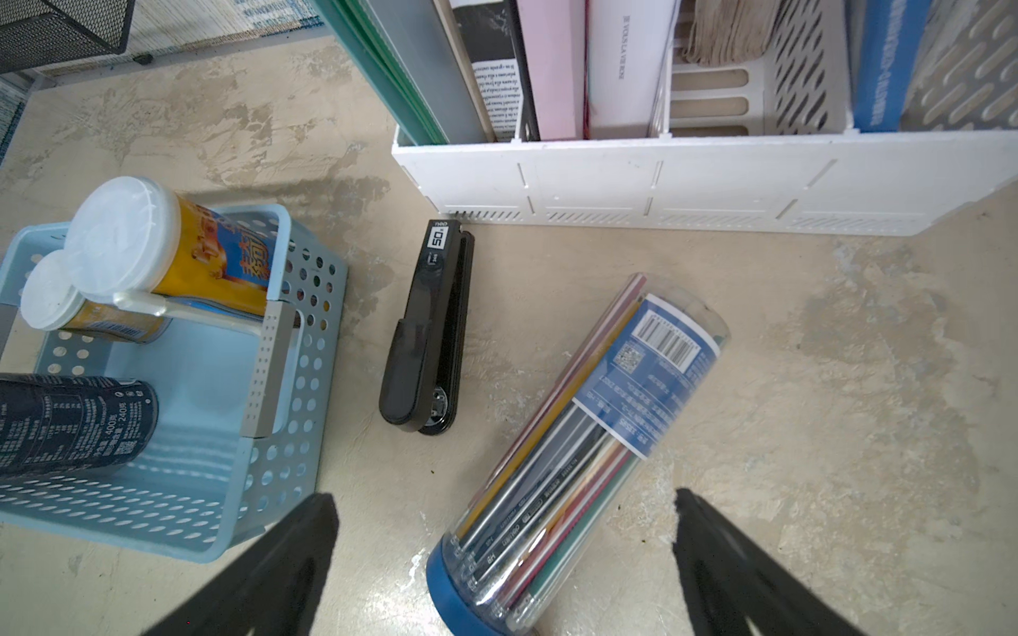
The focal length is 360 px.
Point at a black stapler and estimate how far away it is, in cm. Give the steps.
Position in the image: (426, 352)
Endpoints: (414, 430), (444, 220)
Span in the image = √((444 − 414)² + (430 − 220)²) = 212 px
True span ≈ 14.3 cm
Distance from the camera = focal length × true span / span in the image = 360 × 14.3 / 212 = 24.3 cm
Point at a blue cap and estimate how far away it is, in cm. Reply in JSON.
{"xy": [457, 615], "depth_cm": 18.2}
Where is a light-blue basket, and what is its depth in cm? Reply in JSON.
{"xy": [210, 484], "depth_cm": 30.5}
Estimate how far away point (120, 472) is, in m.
0.330
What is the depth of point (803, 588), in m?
0.064
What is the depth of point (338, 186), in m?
0.351
